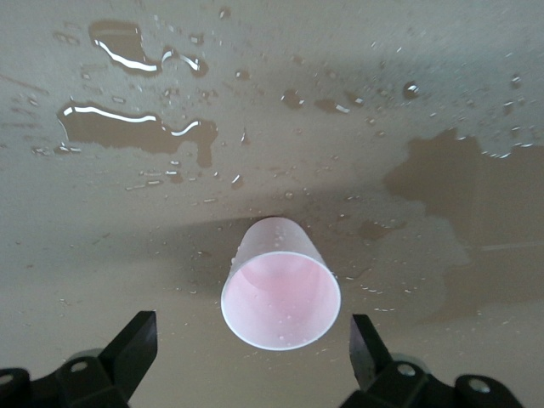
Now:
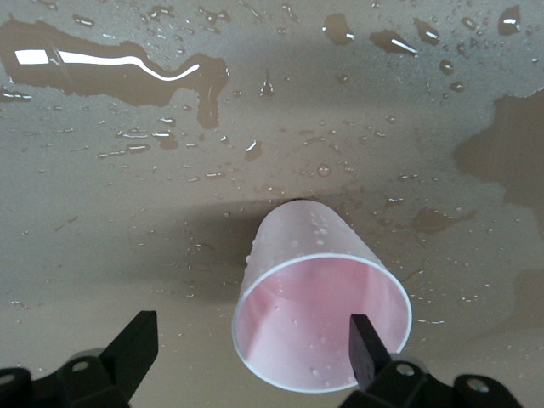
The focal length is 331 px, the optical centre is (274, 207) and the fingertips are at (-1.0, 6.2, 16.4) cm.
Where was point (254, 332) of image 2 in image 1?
[237, 310]
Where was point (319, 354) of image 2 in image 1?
[285, 326]
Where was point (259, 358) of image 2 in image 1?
[241, 327]
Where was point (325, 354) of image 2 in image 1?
[289, 326]
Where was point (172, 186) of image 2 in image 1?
[179, 209]
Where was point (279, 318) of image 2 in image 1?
[257, 302]
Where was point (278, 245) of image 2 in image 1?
[250, 248]
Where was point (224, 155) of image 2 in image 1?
[217, 186]
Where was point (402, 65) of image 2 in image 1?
[339, 120]
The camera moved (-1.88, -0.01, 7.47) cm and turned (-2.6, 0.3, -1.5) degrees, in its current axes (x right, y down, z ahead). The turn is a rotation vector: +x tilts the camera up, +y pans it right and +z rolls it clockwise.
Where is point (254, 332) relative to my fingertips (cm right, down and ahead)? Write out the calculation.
Match in image 1: (237, 310)
Lens distortion: small
Without the rotation = (237, 310) rotated by (2.6, -0.3, 1.5) degrees = (233, 293)
Shift in y = 293 - 332 = -39 px
Pixels from centre = 293 - 207 = 86 px
Depth = (focal length · move down - pixels from centre · move ahead) / shift = (331 · (-0.01) - 86 · 7.47) / (-39) = (-3.31 - 642.42) / (-39) = -645.73 / (-39) = 16.6 cm
Right of the camera = (x - centre x) · depth / focal length = (254 - 274) · 16.6 / 331 = -1.0 cm
Down from the camera = (y - centre y) · depth / focal length = (332 - 207) · 16.6 / 331 = 6.3 cm
From the fingertips = (right, down, depth) - fingertips = (-1.0, 6.3, 16.6) - (-1.0, 6.2, 16.4) = (0.0, 0.1, 0.2) cm
Between the fingers? yes
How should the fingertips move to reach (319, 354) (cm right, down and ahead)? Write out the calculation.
Match in image 1: (285, 326)
Lens distortion: small
Without the rotation = (285, 326) rotated by (2.6, -0.3, 1.5) degrees = (280, 310)
Shift in y = 310 - 354 = -44 px
Pixels from centre = 310 - 207 = 103 px
Depth = (focal length · move down - pixels from centre · move ahead) / shift = (331 · (-0.01) - 103 · 7.47) / (-44) = (-3.31 - 769.41) / (-44) = -772.72 / (-44) = 17.6 cm
Right of the camera = (x - centre x) · depth / focal length = (319 - 274) · 17.6 / 331 = 2.4 cm
Down from the camera = (y - centre y) · depth / focal length = (354 - 207) · 17.6 / 331 = 7.8 cm
From the fingertips = (right, down, depth) - fingertips = (2.4, 7.8, 17.6) - (-1.0, 6.2, 16.4) = (3.4, 1.6, 1.2) cm
Between the fingers? maybe
